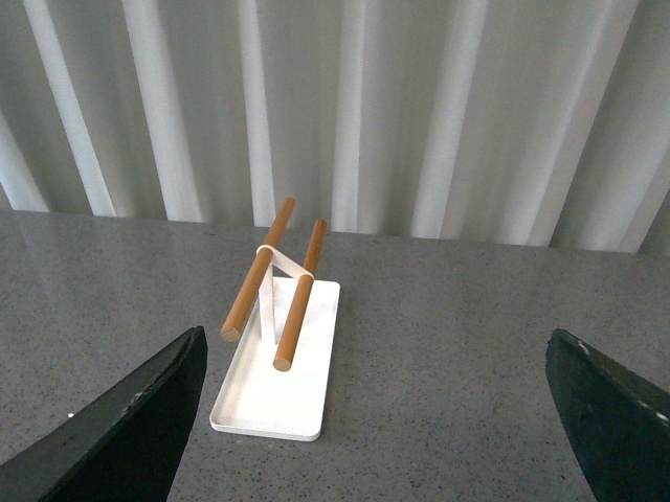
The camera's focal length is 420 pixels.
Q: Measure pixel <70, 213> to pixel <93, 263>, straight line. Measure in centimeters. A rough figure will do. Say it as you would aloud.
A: Twenty-one centimetres.
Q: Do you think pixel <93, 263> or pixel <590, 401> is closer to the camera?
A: Pixel <590, 401>.
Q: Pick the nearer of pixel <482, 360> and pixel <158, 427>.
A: Pixel <158, 427>.
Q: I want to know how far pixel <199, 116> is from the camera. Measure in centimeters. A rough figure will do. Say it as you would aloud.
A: Sixty-five centimetres.
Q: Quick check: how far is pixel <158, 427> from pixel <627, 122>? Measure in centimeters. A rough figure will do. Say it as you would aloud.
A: Seventy-five centimetres.
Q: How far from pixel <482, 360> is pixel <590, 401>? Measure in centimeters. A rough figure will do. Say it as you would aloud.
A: Forty-three centimetres.
